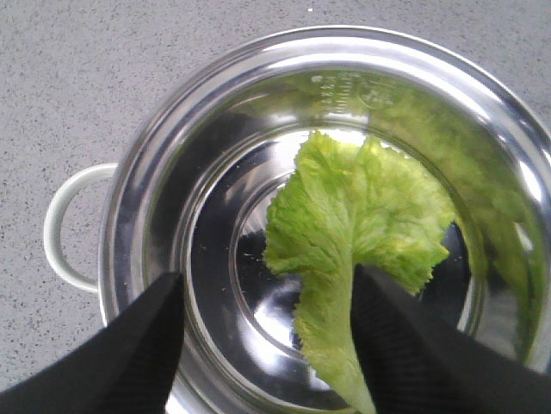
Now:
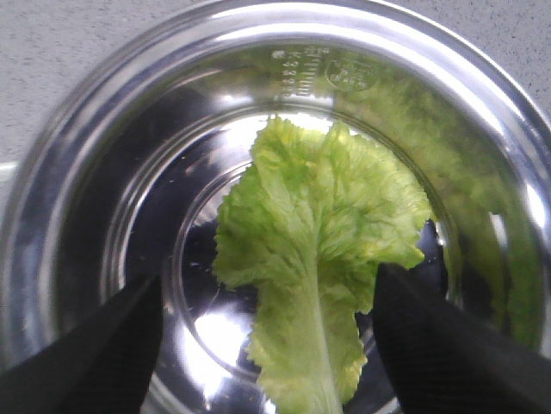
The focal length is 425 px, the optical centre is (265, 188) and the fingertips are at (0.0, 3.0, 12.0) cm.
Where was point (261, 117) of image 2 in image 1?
[303, 132]
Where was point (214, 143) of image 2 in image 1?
[264, 154]
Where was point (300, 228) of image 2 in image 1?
[338, 225]
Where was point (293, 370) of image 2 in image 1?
[331, 342]
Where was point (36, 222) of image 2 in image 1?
[132, 206]
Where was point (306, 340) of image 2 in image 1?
[342, 318]
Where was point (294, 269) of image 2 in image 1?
[332, 259]
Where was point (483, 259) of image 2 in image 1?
[506, 260]
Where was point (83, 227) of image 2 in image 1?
[162, 216]
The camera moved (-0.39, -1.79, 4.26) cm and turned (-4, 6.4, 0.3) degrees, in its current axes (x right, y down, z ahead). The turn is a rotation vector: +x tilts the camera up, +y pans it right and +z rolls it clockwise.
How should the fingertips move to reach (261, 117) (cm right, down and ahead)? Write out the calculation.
Match in image 1: (303, 132)
Lens distortion: small, but the parallax is too slight for a reliable depth
Estimated depth ≈ 25.9 cm
Right of the camera = (x - centre x) × depth / focal length = (261 - 265) × 25.9 / 425 = -0.2 cm
Down from the camera = (y - centre y) × depth / focal length = (117 - 188) × 25.9 / 425 = -4.3 cm
From the fingertips = (right, down, depth) - fingertips = (-0.2, -4.3, 25.9) - (0.0, 3.0, 12.0) = (-0.2, -7.3, 13.9) cm
Would the fingertips close on that exact spot? no
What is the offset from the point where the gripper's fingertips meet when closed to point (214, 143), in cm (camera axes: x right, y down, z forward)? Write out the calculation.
Match in image 1: (264, 154)
Lens distortion: small
With the camera's turn undone = (264, 154) rotated by (4, -6.4, -0.3) degrees = (216, 124)
Shift in y = 124 - 143 = -19 px
Pixels from centre = 124 - 188 = -64 px
Depth = (focal length × move down - pixels from centre × move ahead) / shift = (425 × (-1.79) - (-64) × 4.26) / (-19) = (-760.75 - (-272.64)) / (-19) = -488.11 / (-19) = 25.7 cm
Right of the camera = (x - centre x) × depth / focal length = (214 - 265) × 25.7 / 425 = -3.1 cm
Down from the camera = (y - centre y) × depth / focal length = (143 - 188) × 25.7 / 425 = -2.7 cm
From the fingertips = (right, down, depth) - fingertips = (-3.1, -2.7, 25.7) - (0.0, 3.0, 12.0) = (-3.1, -5.7, 13.7) cm
Would the fingertips close on that exact spot? no
